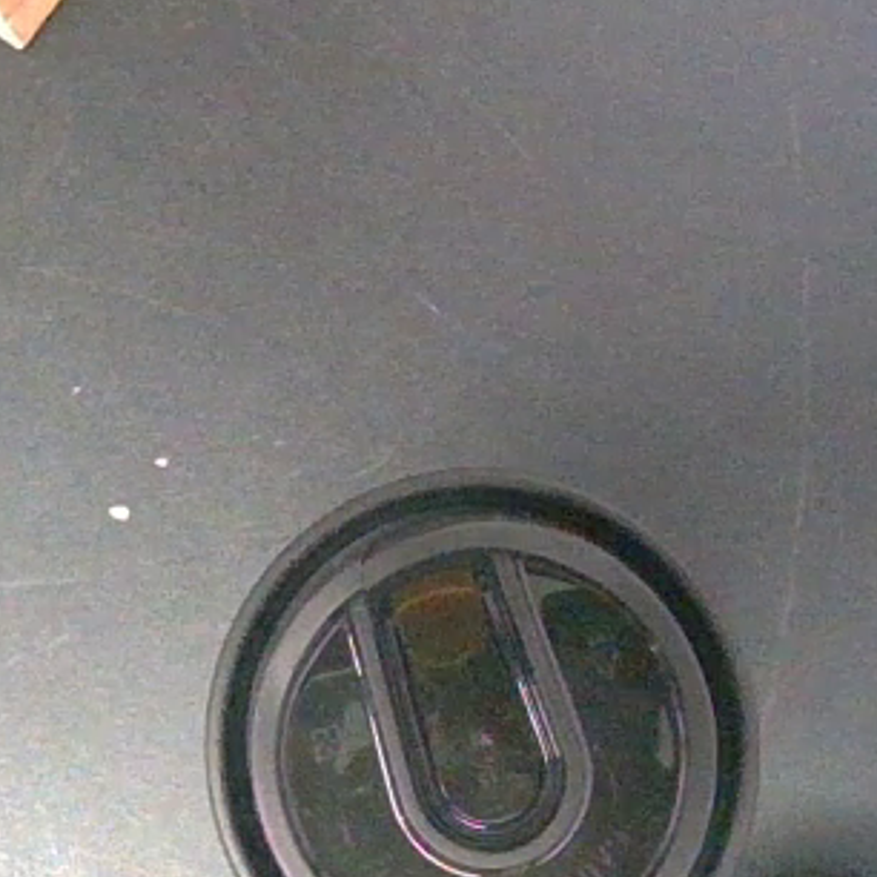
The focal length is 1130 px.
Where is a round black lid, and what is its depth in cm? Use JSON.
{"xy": [482, 766], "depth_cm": 17.3}
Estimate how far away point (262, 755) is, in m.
0.171
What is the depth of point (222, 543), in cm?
29.9
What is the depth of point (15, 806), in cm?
29.0
